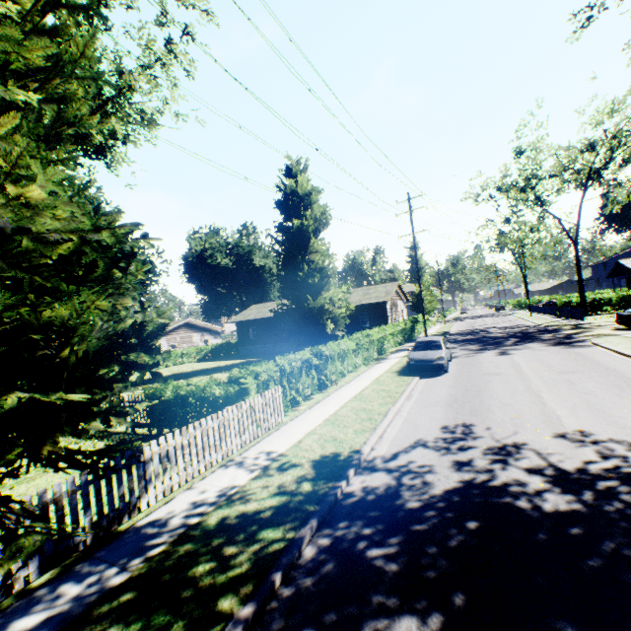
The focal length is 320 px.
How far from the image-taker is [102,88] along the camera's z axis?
50.7ft

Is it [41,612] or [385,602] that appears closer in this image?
[385,602]

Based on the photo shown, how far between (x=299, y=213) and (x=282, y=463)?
91.4ft

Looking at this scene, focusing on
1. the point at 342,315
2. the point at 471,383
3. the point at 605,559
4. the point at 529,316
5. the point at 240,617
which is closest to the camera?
the point at 240,617

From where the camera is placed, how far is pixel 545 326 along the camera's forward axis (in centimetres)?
3100

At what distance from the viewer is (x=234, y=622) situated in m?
3.58

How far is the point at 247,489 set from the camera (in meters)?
6.50

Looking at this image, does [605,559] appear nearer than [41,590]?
Yes

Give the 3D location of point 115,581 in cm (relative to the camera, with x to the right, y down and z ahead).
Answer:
(-280, 373, 443)

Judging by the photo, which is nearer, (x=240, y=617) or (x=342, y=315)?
(x=240, y=617)

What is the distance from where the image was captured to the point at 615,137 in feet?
102

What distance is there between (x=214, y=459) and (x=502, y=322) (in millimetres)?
44415

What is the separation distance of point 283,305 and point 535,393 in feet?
87.7

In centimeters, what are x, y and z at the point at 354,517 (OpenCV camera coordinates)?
(66, 343, 537)

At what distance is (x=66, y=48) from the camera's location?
575 centimetres

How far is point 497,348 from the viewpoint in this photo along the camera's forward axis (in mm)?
21375

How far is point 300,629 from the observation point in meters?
3.52

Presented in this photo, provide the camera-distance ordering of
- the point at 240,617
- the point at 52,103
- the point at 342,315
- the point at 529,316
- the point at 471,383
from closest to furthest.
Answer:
the point at 240,617, the point at 52,103, the point at 471,383, the point at 342,315, the point at 529,316

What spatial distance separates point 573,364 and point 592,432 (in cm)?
866

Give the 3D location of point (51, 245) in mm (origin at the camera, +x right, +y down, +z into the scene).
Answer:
(-3726, -982, 4457)

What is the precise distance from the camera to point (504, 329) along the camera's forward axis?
108ft

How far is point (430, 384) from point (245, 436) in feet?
28.1

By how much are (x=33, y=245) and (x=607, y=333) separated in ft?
96.8
